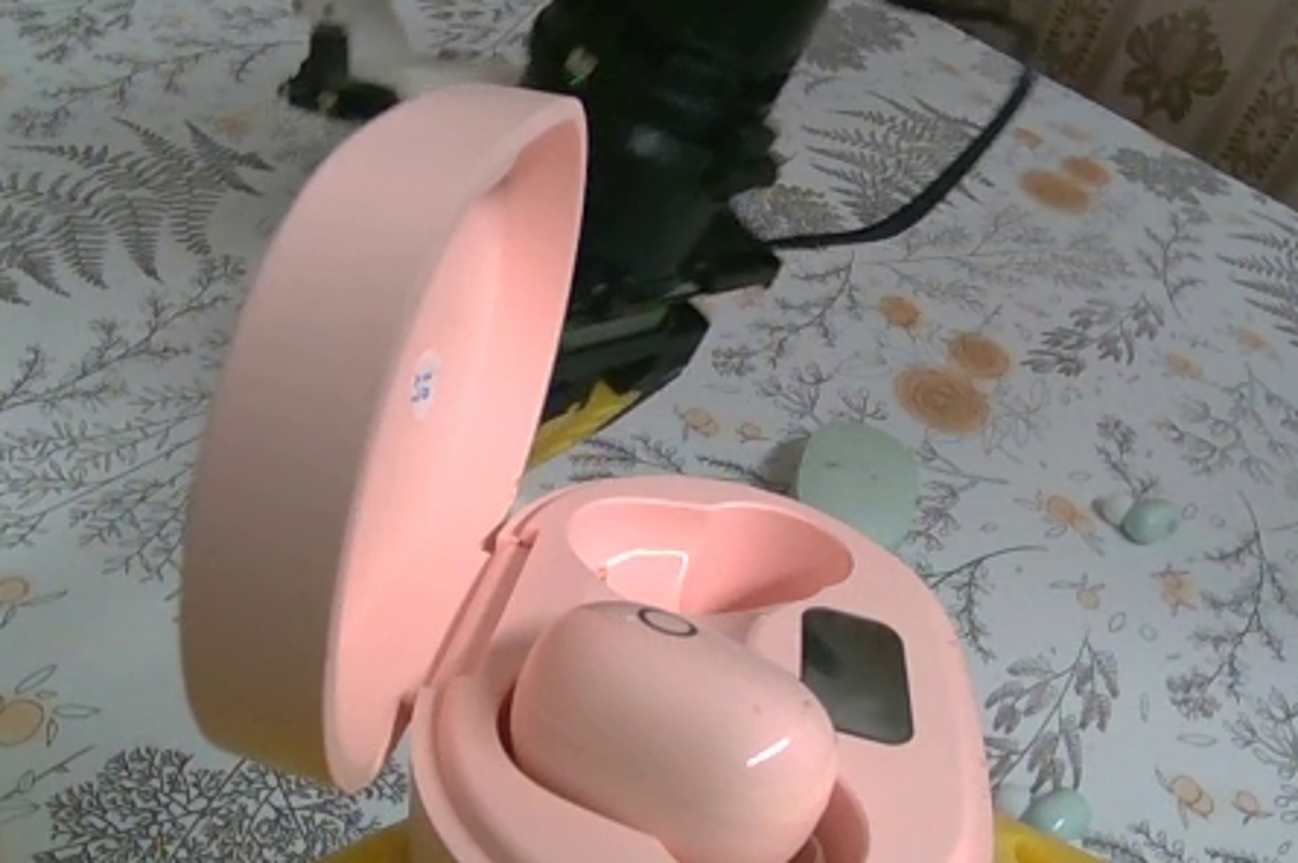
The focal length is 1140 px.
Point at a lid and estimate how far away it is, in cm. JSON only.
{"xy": [368, 365], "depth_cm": 5.8}
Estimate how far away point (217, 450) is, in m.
0.06
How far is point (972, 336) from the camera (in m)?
0.49
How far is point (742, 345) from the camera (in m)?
0.46
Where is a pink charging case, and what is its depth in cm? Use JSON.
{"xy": [368, 599], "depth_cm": 7.7}
